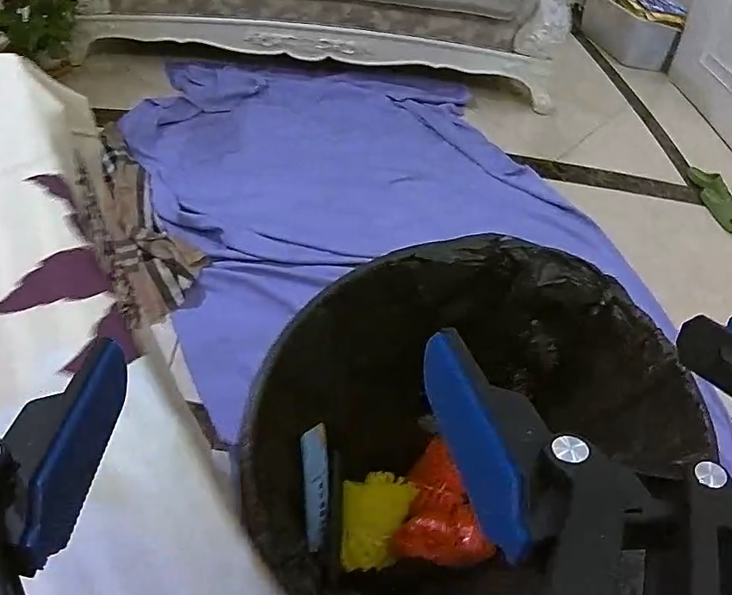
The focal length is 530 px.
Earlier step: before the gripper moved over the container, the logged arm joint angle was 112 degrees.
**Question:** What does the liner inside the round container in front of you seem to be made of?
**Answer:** Thin black plastic

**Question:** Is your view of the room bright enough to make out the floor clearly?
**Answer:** Yes, it's well lit

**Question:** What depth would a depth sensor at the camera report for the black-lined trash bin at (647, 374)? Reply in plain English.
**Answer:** From the lens, the black-lined trash bin at (647, 374) is about 31.0 centimeters away.

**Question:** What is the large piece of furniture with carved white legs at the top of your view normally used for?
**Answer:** Sitting on

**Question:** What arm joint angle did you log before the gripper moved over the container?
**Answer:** 112 degrees

